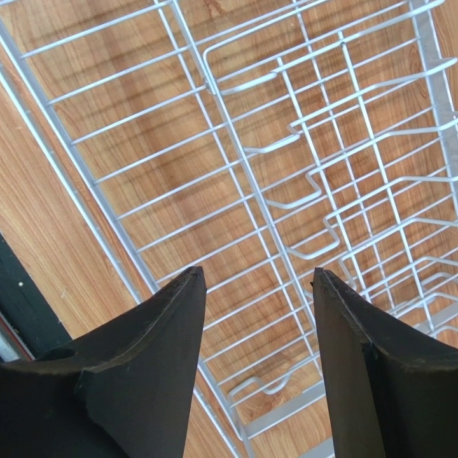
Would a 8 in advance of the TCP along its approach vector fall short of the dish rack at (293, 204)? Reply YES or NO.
NO
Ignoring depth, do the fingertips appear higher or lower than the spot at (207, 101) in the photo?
lower
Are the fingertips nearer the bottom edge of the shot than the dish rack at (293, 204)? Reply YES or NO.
YES
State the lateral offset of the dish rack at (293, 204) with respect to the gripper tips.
right 22 mm
